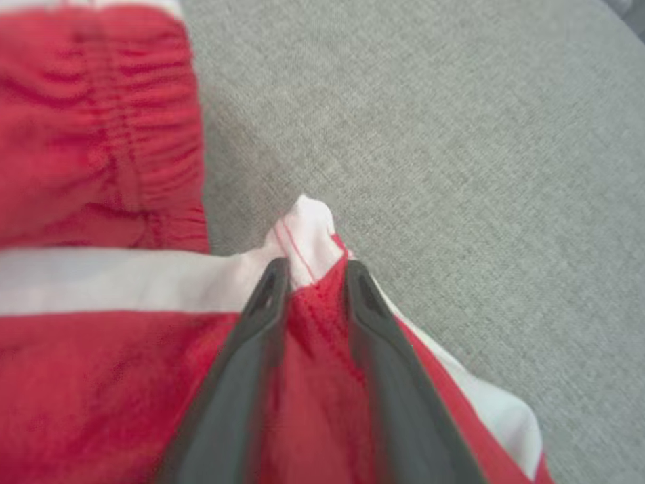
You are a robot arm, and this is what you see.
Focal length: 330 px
(1) So is the surface at (x=356, y=237) further from the camera than 5 centimetres, would you say?
Solution: Yep
(2) Which is nearer to the camera, would you say: the surface at (x=624, y=273) or the surface at (x=207, y=219)?
Solution: The surface at (x=207, y=219)
(3) What is the distance between the camera and the surface at (x=501, y=250)? A rough figure will do. Spell it out.
Solution: Thirteen centimetres
